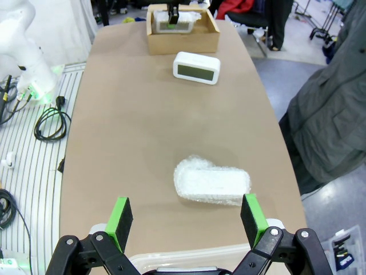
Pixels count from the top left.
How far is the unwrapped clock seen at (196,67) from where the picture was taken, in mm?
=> 574 mm
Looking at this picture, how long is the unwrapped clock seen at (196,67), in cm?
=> 13.5 cm
